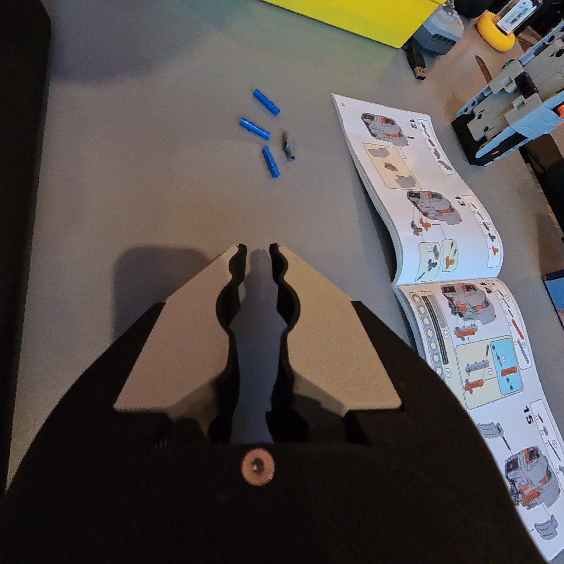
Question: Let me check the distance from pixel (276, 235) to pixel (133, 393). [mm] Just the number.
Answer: 135

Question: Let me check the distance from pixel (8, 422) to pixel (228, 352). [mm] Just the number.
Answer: 99

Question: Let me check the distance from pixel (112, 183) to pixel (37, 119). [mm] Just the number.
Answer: 44

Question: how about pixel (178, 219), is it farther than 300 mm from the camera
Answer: no

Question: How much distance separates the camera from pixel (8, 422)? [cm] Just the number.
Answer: 10.2

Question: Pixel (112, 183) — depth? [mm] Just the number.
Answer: 147

